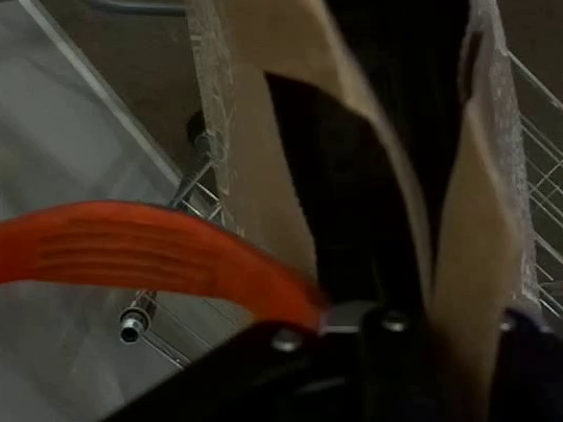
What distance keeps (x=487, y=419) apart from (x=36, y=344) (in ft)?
2.40

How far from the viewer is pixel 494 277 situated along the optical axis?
0.405ft

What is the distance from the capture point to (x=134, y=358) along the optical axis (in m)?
0.96

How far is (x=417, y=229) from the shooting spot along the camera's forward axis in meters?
0.14

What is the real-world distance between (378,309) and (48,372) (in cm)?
70.5

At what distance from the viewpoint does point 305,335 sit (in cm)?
12.6

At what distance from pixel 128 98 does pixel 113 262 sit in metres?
1.48

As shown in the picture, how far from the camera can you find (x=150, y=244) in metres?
0.19

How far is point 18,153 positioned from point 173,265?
36.79 inches

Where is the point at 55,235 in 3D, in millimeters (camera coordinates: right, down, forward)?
(-57, 6, 193)

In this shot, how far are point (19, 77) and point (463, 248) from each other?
1.23 meters

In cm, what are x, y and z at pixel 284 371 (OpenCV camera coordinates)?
(0.0, 2.4, 11.4)

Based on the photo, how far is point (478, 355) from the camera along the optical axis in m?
0.13

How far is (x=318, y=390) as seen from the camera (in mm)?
120

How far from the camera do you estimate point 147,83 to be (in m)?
1.61

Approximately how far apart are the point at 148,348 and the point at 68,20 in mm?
843

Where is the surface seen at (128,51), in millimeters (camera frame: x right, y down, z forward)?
(-317, -331, 1594)

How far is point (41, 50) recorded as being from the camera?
4.699ft
